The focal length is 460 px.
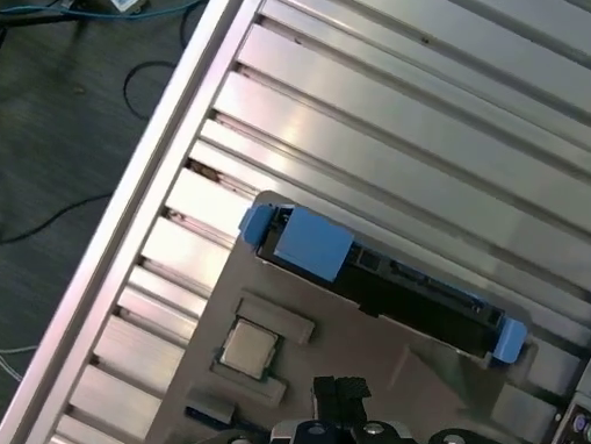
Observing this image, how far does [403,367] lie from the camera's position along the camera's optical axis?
326mm

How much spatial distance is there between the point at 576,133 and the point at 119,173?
108.6cm

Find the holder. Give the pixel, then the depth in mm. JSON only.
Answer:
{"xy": [403, 362], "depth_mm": 326}

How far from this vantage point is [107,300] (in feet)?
1.113

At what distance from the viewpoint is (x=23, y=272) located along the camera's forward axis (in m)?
1.191

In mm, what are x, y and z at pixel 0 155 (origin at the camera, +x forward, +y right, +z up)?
(1195, -759, 172)

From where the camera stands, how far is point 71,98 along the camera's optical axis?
3.933 ft

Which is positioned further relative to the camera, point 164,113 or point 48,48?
point 48,48

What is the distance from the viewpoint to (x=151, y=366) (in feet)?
1.109

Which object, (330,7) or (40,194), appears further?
(40,194)

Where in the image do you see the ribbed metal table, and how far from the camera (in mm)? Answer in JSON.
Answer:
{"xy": [461, 90], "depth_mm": 341}

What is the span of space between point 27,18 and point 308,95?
1078 millimetres

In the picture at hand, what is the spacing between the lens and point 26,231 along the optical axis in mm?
1193

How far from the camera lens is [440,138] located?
34.0 cm

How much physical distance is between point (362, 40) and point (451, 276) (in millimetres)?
188

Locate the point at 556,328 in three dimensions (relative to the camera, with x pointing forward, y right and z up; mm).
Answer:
(334, 194, -79)

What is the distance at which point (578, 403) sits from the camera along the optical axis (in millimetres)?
315

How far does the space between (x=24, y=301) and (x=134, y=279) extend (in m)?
1.038

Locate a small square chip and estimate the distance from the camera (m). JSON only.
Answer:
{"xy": [250, 346], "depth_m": 0.320}
